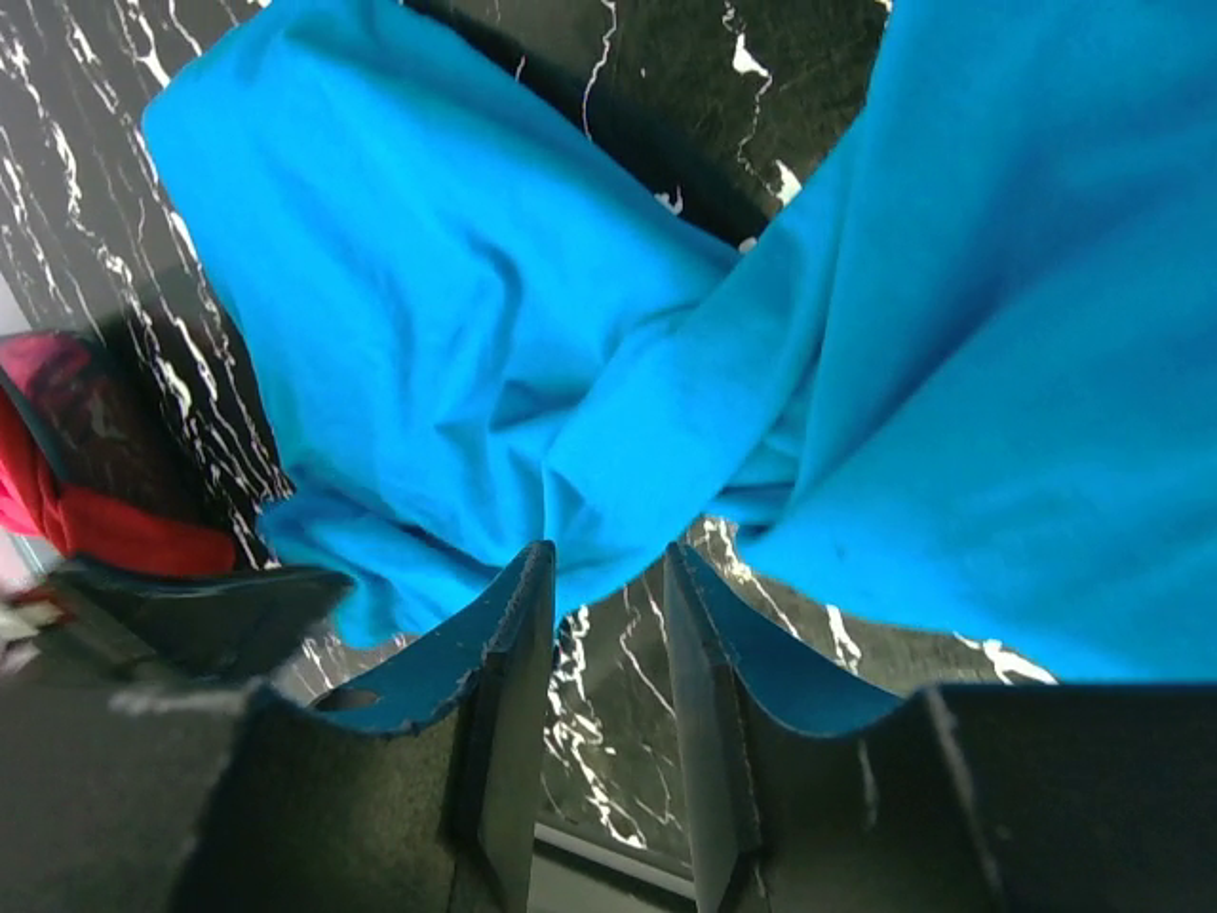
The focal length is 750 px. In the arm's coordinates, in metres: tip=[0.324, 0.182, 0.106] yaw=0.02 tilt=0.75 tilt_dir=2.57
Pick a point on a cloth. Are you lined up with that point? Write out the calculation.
Cloth: pixel (940, 398)
Going straight down, the gripper lands at: (749, 456)
Offset right in the image ≈ 0.045 m
Offset up in the image ≈ 0.030 m
Image right, in the arm's axes = (cos(yaw), sin(yaw)) = (cos(0.02), sin(0.02)) = (1.000, 0.020)
Image up, in the arm's axes = (-sin(yaw), cos(yaw)) = (-0.020, 1.000)
Move = offset right · image right + offset up · image up = 0.045 · (1.000, 0.020) + 0.030 · (-0.020, 1.000) = (0.044, 0.031) m
Target = tip + move = (0.324, 0.182) + (0.044, 0.031) = (0.368, 0.213) m
Distance to move = √(0.044² + 0.031²) = 0.054 m
Lined up (within 0.02 m)? 0.054 ≥ 0.02, so no
